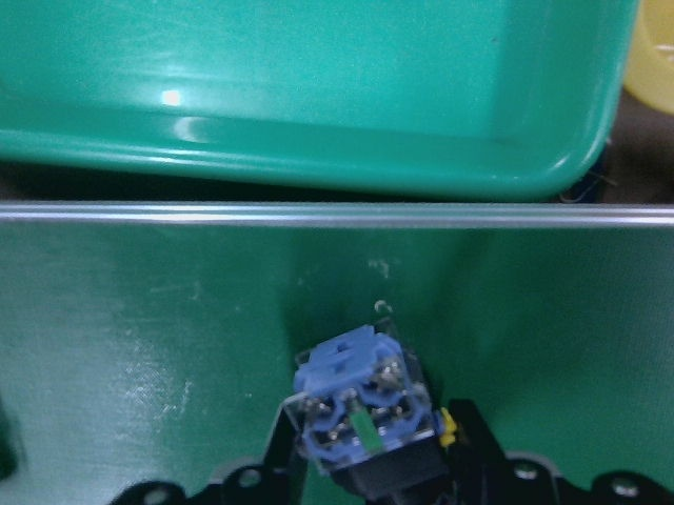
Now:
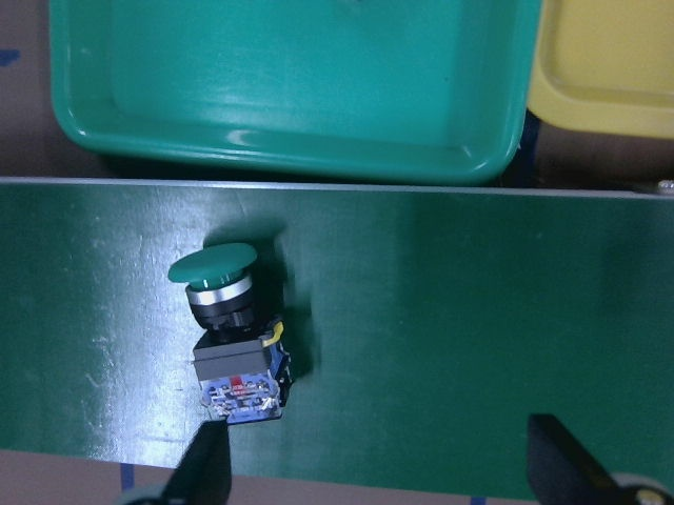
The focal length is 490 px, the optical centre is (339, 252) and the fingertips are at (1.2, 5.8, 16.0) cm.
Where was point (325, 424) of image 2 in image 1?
out of view
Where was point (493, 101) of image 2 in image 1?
[569, 75]
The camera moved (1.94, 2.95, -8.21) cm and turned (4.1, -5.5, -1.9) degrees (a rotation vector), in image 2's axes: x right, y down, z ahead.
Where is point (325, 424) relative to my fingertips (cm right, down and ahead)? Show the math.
Same point in image 1: out of view, so can't triangulate
Depth ≈ 24.0 cm
Right of the camera = (x - centre x) * depth / focal length = (325 - 339) * 24.0 / 490 = -0.7 cm
Down from the camera = (y - centre y) * depth / focal length = (424 - 252) * 24.0 / 490 = 8.4 cm
From the fingertips = (right, down, depth) - fingertips = (-0.7, 8.4, 24.0) - (1.2, 5.8, 16.0) = (-1.9, 2.6, 8.0) cm
Between the fingers? no
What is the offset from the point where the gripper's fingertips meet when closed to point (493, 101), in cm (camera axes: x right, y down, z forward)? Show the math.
Same point in image 1: (569, 75)
Lens distortion: small
With the camera's turn undone = (569, 75) rotated by (-4.1, 5.5, 1.9) degrees = (629, 114)
Disparity in x = 629 - 493 = 136 px
Pixels from centre = 629 - 339 = 290 px
Depth = (focal length * move right - pixels from centre * move ahead) / disparity = (490 * 1.94 - 290 * (-8.21)) / 136 = (950.6 - (-2380.9)) / 136 = 3331.5 / 136 = 24.5 cm
Right of the camera = (x - centre x) * depth / focal length = (493 - 339) * 24.5 / 490 = 7.7 cm
Down from the camera = (y - centre y) * depth / focal length = (101 - 252) * 24.5 / 490 = -7.5 cm
From the fingertips = (right, down, depth) - fingertips = (7.7, -7.5, 24.5) - (1.2, 5.8, 16.0) = (6.5, -13.3, 8.5) cm
Between the fingers? no
